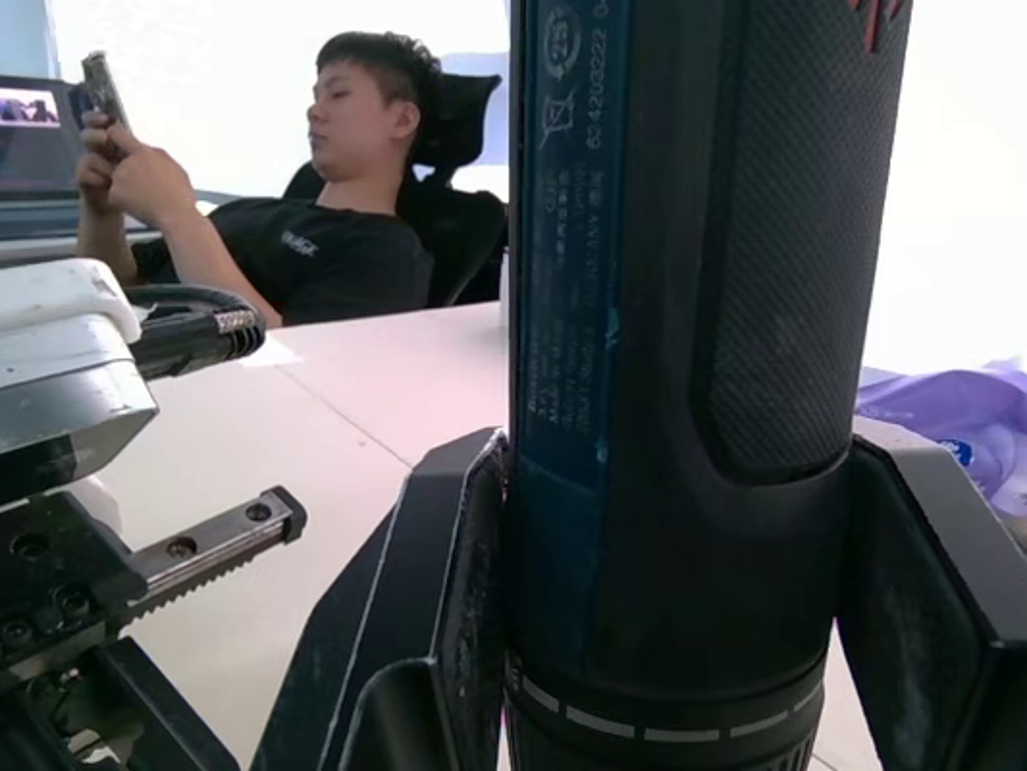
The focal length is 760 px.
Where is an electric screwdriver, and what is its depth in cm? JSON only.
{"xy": [704, 112], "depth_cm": 6.1}
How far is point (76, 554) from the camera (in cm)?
13.6
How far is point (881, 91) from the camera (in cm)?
6.5
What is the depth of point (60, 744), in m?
0.127
